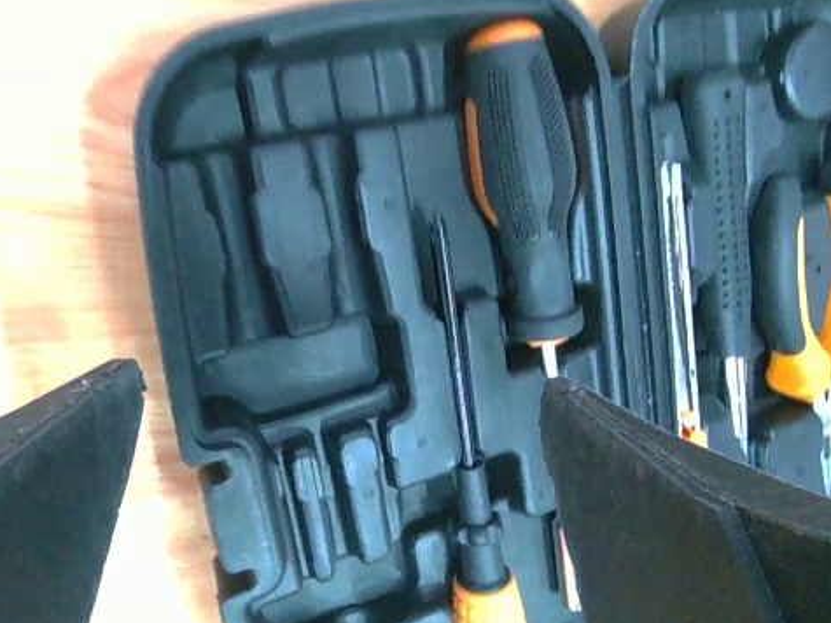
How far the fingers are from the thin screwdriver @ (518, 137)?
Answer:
9.7 centimeters
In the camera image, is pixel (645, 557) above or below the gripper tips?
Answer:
below
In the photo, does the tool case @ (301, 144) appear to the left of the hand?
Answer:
yes
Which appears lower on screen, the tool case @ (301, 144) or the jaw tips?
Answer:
the jaw tips
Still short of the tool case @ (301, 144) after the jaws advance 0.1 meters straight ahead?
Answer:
no
